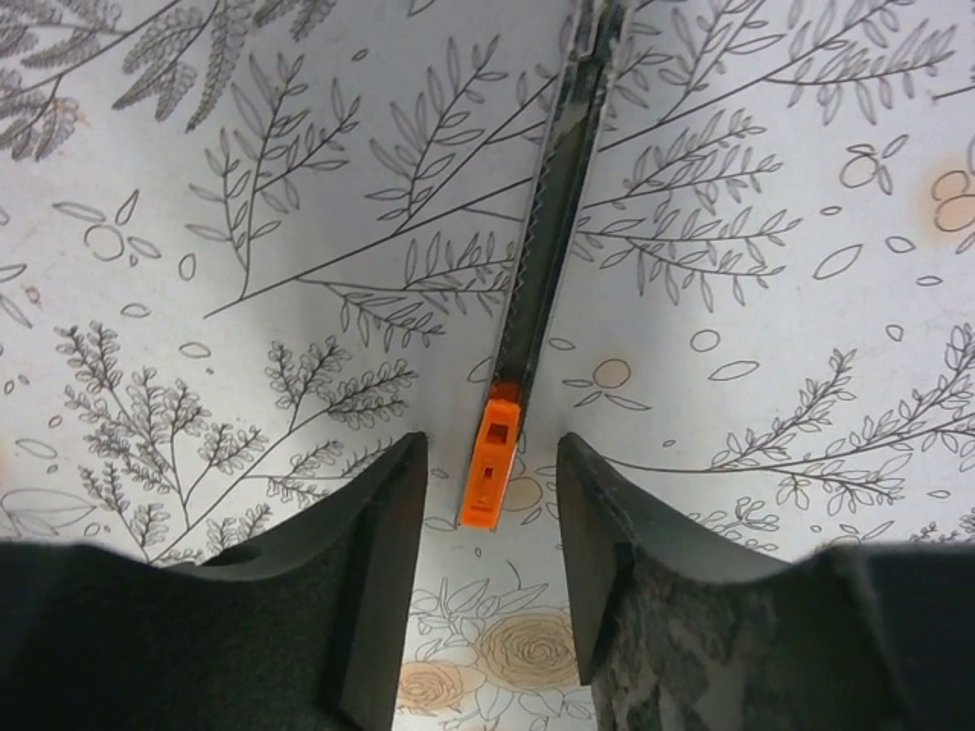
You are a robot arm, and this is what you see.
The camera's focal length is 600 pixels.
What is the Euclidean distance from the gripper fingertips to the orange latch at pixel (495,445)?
7 mm

